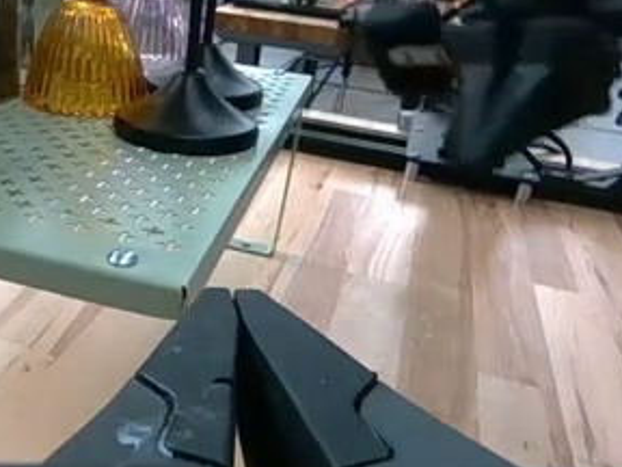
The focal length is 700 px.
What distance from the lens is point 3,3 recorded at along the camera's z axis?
1.030 feet

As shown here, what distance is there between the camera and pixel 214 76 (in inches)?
15.01

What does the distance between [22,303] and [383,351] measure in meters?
0.220

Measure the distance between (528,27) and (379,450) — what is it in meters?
0.327

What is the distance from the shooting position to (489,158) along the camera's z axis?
0.348m

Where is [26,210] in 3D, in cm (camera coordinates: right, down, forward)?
(-9.4, -0.7, 22.1)

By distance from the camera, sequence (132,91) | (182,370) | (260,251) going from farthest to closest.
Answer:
(260,251) → (132,91) → (182,370)

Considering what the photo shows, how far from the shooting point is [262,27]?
5.180 feet

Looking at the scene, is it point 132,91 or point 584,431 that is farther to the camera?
point 584,431

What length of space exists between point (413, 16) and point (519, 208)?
0.334m

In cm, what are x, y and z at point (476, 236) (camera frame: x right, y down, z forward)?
(13.2, 0.2, 61.6)

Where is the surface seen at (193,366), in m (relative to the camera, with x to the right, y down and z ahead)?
(-0.013, 0.015, 0.078)

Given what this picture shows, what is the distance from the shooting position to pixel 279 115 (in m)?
0.369

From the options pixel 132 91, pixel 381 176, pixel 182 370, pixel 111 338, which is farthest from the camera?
pixel 381 176

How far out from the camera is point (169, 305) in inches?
7.71

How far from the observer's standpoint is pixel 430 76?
1.368ft

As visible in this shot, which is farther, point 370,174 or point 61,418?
point 370,174

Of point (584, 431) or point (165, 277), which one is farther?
point (584, 431)

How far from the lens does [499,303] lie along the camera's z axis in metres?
0.522

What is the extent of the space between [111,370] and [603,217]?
1.688 ft

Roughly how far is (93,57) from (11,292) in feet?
0.561

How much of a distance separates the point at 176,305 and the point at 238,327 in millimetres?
110

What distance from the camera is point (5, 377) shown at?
341 mm
